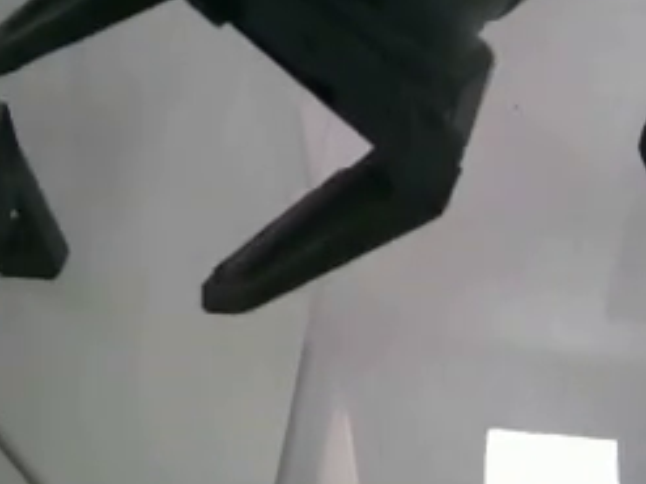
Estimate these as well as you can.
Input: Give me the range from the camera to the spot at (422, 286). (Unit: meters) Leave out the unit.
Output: 0.893
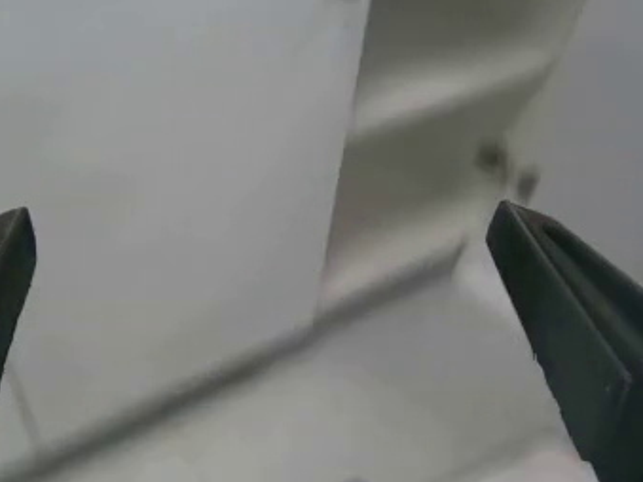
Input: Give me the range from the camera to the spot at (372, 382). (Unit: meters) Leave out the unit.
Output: 0.975
